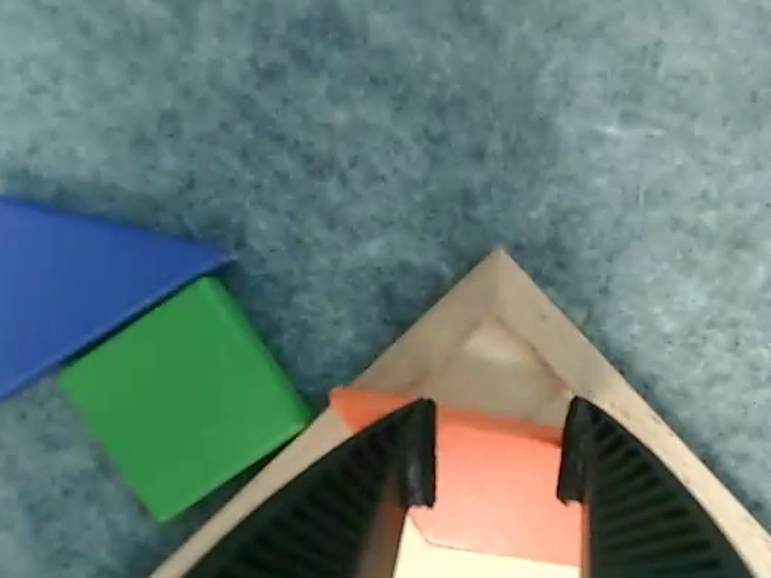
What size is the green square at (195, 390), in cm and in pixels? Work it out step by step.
Real size ≈ 3.6 cm
Opposite edges: (107, 450), (262, 345)
Size in pixels = √((262 − 107)² + (450 − 345)²) = 187 px
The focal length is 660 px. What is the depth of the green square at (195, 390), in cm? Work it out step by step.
Depth = focal length × real size ÷ size in pixels = 660 × 3.6 ÷ 187 = 12.7 cm
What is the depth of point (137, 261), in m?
0.127
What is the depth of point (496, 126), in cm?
13.6
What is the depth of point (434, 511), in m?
0.125
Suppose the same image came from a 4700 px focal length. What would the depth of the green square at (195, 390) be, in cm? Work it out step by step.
Depth = focal length × real size ÷ size in pixels = 4700 × 3.6 ÷ 187 = 90.5 cm
